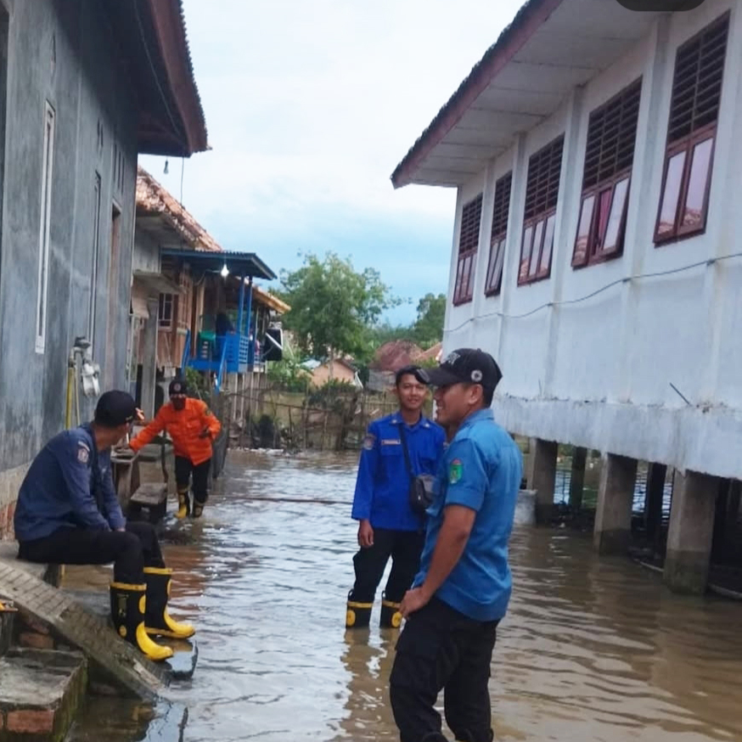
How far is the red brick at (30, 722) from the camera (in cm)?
452.3
